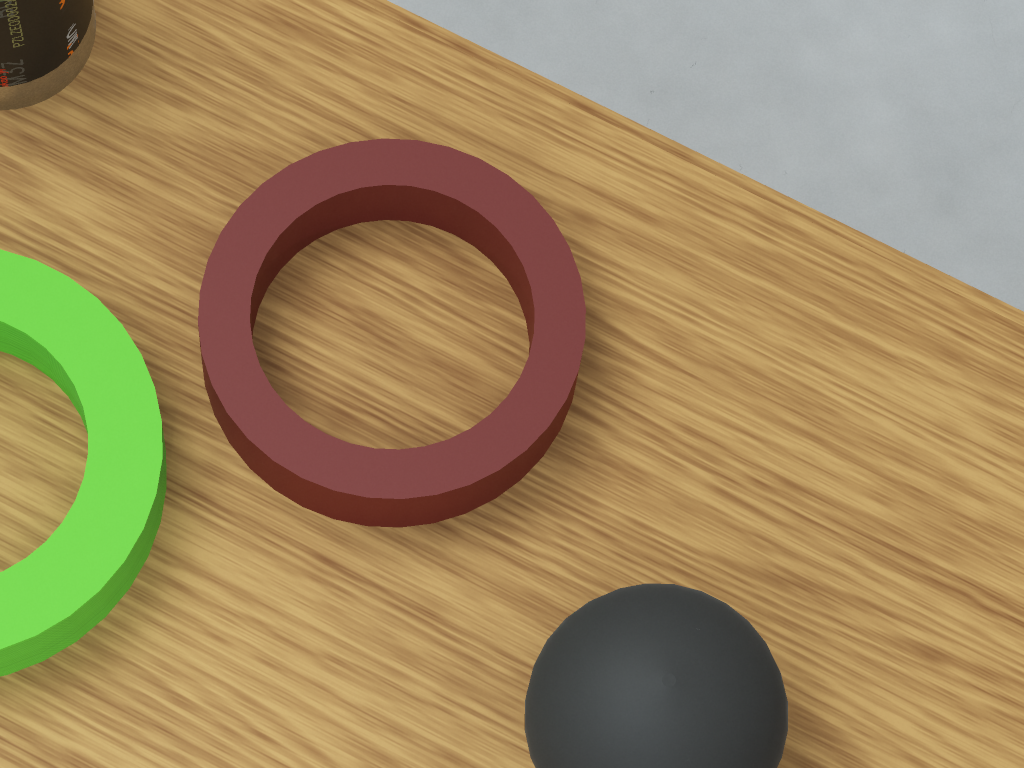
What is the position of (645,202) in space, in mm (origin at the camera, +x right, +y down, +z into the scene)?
(37, -51, 917)

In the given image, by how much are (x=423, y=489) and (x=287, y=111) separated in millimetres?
128

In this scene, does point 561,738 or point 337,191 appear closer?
point 561,738

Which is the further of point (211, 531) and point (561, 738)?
point (211, 531)

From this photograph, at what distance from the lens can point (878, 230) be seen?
126.6cm

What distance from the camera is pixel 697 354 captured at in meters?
0.90

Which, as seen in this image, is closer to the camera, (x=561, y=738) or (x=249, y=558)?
(x=561, y=738)

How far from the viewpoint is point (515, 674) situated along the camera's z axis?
86.7 cm

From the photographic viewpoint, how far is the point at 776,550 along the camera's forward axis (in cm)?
88.3

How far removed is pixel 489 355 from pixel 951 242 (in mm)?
410

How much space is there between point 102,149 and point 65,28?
3.9 cm

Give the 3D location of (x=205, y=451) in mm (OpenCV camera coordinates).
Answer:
(-83, 18, 884)

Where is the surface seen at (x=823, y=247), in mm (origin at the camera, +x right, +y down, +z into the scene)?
(87, -38, 915)

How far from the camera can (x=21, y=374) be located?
889mm

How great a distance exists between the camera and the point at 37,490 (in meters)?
0.88

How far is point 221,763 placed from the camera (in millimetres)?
855

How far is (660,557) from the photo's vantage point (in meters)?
0.88

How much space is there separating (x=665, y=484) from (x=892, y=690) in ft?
0.27

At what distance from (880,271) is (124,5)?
22.6 centimetres

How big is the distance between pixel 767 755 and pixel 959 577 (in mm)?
99

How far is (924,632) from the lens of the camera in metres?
0.88
